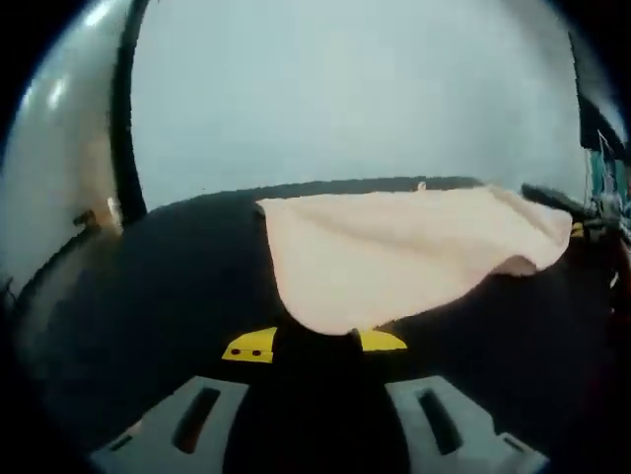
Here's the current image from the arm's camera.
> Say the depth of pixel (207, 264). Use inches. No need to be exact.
8 inches
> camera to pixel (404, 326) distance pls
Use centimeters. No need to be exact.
12 centimeters
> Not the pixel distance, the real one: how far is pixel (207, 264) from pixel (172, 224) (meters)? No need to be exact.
0.20 meters
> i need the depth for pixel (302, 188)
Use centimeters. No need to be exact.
50 centimeters
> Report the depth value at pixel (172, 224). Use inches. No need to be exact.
13 inches
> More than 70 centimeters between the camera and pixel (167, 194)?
No
